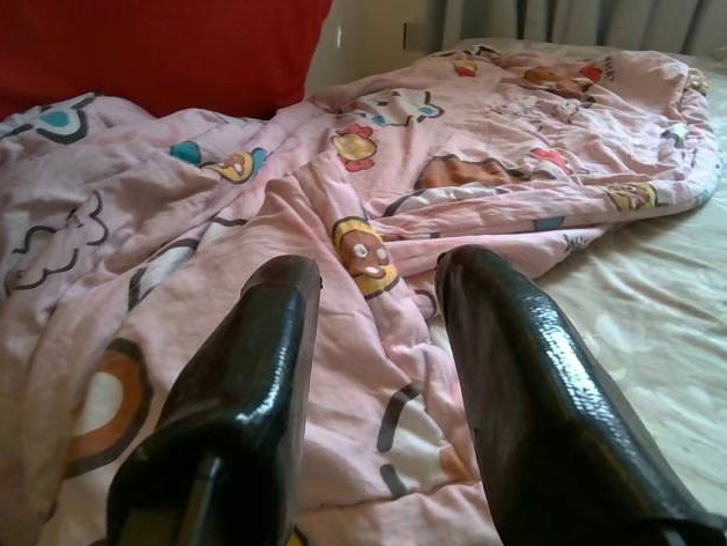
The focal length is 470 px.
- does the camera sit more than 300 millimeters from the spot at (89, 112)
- Yes.
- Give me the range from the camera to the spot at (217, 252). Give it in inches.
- 15 inches.
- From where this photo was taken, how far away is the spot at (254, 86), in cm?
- 77 centimeters.
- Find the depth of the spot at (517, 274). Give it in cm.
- 8 centimeters.
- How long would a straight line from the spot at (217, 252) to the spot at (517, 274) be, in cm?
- 34 centimeters.
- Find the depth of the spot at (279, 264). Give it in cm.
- 9 centimeters.
